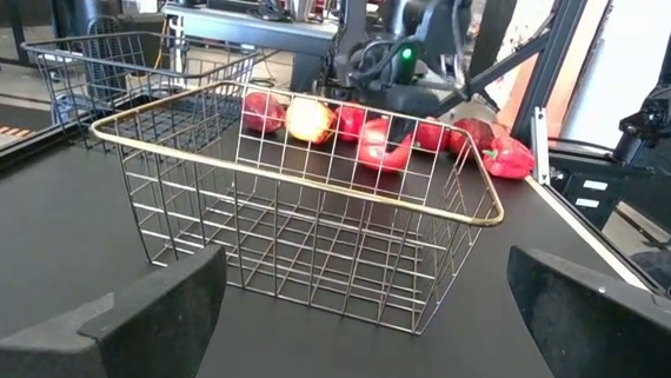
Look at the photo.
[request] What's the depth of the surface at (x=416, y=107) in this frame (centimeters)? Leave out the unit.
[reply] 49.5
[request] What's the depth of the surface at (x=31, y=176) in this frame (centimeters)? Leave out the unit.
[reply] 43.2
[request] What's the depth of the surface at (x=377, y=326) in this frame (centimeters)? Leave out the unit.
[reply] 30.7
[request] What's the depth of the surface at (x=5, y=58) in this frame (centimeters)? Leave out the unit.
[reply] 353.1
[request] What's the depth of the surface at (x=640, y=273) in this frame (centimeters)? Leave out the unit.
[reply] 42.6
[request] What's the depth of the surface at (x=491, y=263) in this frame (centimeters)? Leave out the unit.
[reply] 41.2
